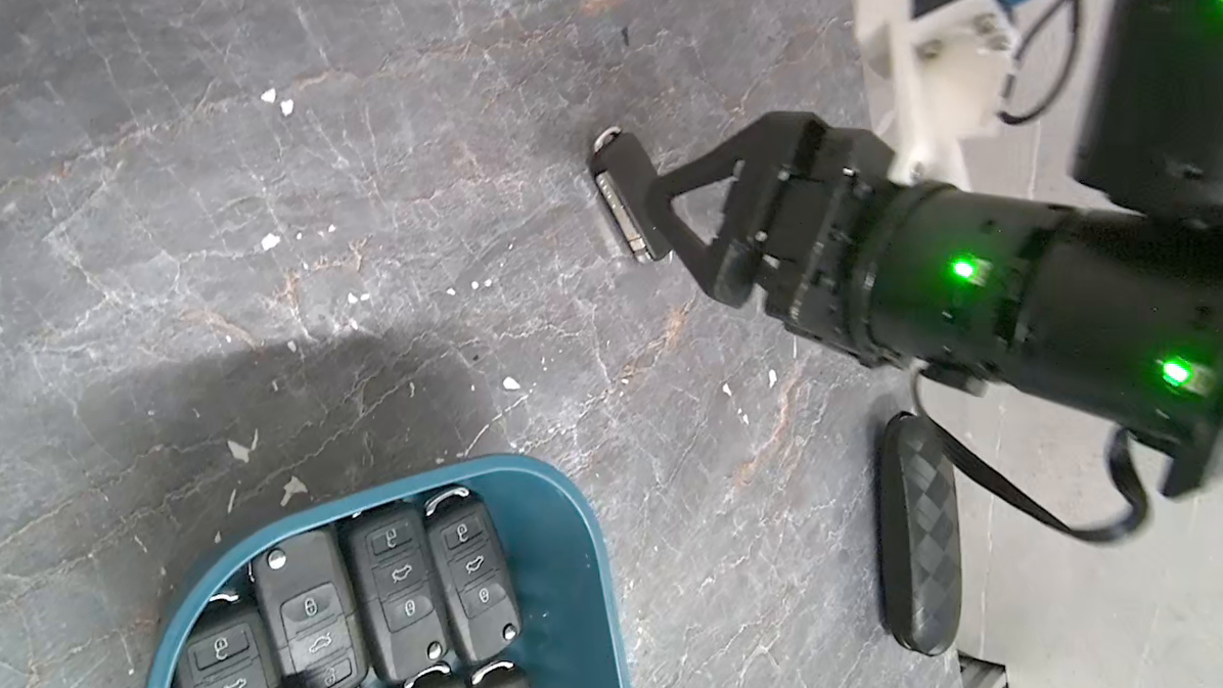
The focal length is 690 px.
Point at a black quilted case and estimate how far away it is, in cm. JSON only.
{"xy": [916, 533], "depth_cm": 48.7}
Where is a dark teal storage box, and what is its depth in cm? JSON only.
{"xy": [581, 625], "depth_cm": 28.2}
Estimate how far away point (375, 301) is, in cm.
28.9
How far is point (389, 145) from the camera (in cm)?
29.5
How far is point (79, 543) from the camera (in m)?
0.23
